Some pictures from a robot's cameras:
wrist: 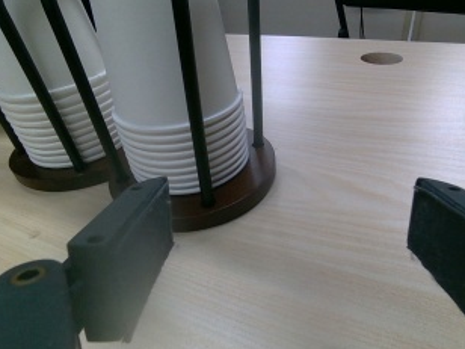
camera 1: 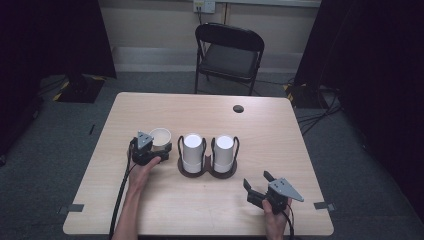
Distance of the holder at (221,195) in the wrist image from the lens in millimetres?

about 188 mm

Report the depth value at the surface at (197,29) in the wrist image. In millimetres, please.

about 153 mm

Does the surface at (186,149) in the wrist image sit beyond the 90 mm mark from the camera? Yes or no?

yes

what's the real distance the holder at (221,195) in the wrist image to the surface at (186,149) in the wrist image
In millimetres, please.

about 34 mm

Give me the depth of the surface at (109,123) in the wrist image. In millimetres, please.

about 235 mm

